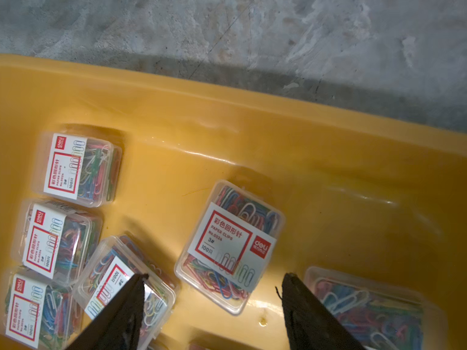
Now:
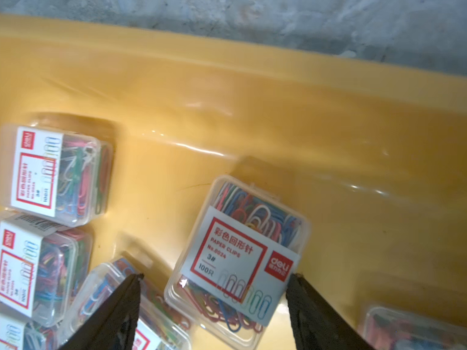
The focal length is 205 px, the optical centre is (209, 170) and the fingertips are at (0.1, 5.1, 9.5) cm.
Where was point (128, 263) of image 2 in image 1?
[129, 239]
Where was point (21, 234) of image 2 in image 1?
[49, 213]
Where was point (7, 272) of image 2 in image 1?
[36, 243]
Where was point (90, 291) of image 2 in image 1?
[100, 257]
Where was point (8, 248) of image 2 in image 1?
[39, 224]
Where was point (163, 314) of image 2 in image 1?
[155, 274]
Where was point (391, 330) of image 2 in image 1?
[320, 281]
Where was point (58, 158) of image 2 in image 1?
[82, 156]
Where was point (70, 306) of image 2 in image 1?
[82, 272]
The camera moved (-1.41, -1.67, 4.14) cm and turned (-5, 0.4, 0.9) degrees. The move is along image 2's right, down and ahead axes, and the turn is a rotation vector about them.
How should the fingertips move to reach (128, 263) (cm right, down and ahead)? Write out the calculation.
In image 1: (129, 239)
Lens distortion: small
Corrected for the turn = (129, 239) rotated by (5, -0.4, -0.9) degrees = (130, 221)
Disparity in y = 221 - 263 = -42 px
Pixels from centre = 221 - 170 = 51 px
Depth = (focal length × move down - pixels from centre × move ahead) / disparity = (205 × (-1.67) - 51 × 4.14) / (-42) = (-342.35 - 211.14) / (-42) = -553.49 / (-42) = 13.2 cm
Right of the camera ≈ -5.2 cm
Down from the camera ≈ 5.6 cm
Offset = (right, down, depth) - fingertips = (-5.2, 5.6, 13.2) - (0.1, 5.1, 9.5) = (-5.3, 0.5, 3.7) cm
If I closed now, would that point be between the fingertips? no
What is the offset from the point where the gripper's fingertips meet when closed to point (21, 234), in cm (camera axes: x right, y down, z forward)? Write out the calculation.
In image 1: (49, 213)
Lens distortion: small
Corrected for the turn = (49, 213) rotated by (5, -0.4, -0.9) degrees = (50, 197)
Disparity in y = 197 - 234 = -37 px
Pixels from centre = 197 - 170 = 27 px
Depth = (focal length × move down - pixels from centre × move ahead) / disparity = (205 × (-1.67) - 27 × 4.14) / (-37) = (-342.35 - 111.78) / (-37) = -454.13 / (-37) = 12.3 cm
Right of the camera ≈ -11.4 cm
Down from the camera ≈ 3.6 cm
Offset = (right, down, depth) - fingertips = (-11.4, 3.6, 12.3) - (0.1, 5.1, 9.5) = (-11.5, -1.5, 2.8) cm
If I closed now, would that point be between the fingertips? no
